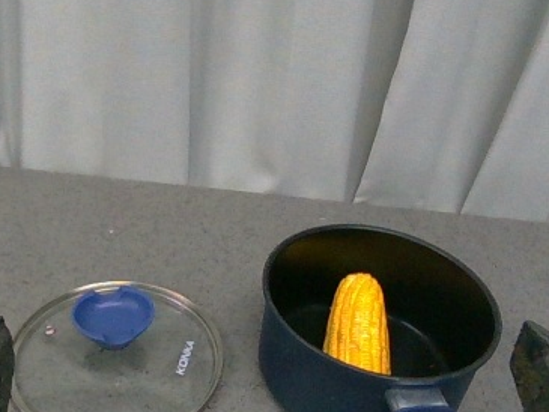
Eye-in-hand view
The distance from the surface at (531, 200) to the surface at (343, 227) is 32.0 cm.
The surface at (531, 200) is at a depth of 73.1 cm.
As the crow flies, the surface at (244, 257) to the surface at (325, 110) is 18.5 cm.
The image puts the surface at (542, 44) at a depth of 61.9 cm.
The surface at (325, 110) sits 66.4 cm from the camera.
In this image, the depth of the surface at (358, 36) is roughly 62.1 cm.
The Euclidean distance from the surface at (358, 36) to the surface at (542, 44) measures 17.5 cm.
